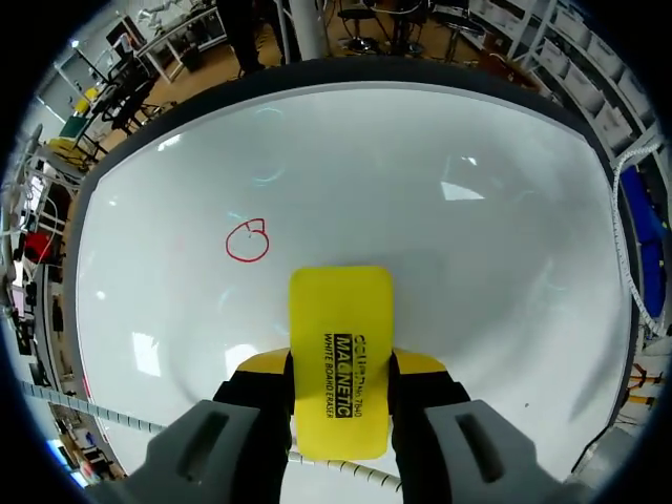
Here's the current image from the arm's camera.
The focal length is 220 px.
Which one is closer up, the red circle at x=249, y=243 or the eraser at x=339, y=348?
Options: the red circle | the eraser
the eraser
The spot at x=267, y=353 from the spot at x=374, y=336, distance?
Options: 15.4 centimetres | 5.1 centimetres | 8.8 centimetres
5.1 centimetres
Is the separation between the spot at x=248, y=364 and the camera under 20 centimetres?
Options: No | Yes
Yes
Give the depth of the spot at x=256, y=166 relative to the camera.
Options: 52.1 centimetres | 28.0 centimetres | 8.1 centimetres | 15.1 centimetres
15.1 centimetres
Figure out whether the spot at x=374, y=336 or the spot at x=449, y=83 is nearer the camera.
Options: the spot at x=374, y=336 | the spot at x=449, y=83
the spot at x=374, y=336
